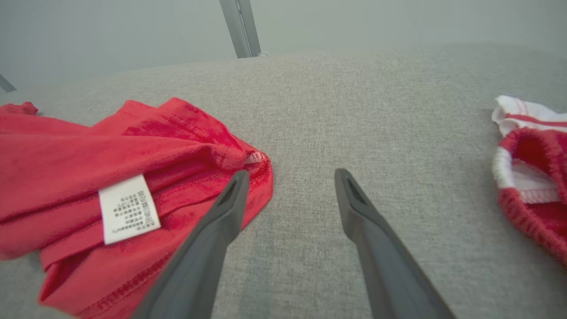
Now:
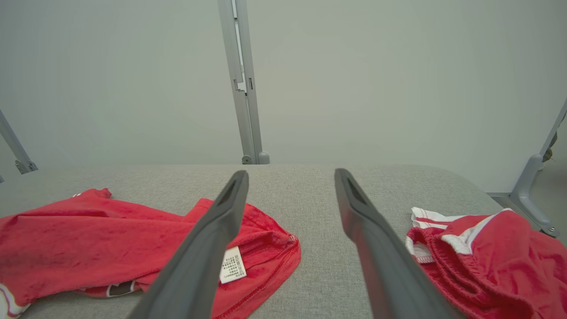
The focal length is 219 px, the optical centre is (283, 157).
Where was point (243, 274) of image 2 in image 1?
[154, 224]
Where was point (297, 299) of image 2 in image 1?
[253, 273]
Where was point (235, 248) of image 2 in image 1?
[139, 177]
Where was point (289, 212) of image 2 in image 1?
[268, 116]
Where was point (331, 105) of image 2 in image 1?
out of view
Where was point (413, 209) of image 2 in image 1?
[501, 99]
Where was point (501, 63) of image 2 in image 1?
out of view
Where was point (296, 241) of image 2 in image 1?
[263, 162]
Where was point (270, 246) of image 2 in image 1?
[218, 172]
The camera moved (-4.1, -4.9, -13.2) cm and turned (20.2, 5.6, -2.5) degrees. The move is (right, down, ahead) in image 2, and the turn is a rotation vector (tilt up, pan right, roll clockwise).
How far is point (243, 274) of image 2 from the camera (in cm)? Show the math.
Same point in image 1: (154, 224)
Lens distortion: small
Without the rotation = (154, 224) rotated by (-20.2, -5.6, 2.5) degrees = (86, 325)
Parallax in x = 86 - 243 = -157 px
Pixels from centre = 86 - 283 = -197 px
Depth = (focal length * move right - pixels from centre * move ahead) / parallax = (219 * (-4.1) - (-197) * (-13.2)) / (-157) = (-897.9 - 2600.4) / (-157) = -3498.3 / (-157) = 22.3 cm
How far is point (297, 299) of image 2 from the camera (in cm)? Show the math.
Same point in image 1: (253, 273)
Lens distortion: small
Without the rotation = (253, 273) rotated by (-20.2, -5.6, 2.5) degrees = (208, 404)
Parallax in y = 404 - 299 = 105 px
Pixels from centre = 404 - 157 = 247 px
Depth = (focal length * move down - pixels from centre * move ahead) / parallax = (219 * (-4.9) - 247 * (-13.2)) / 105 = (-1073.1 - (-3260.4)) / 105 = 2187.3 / 105 = 20.8 cm
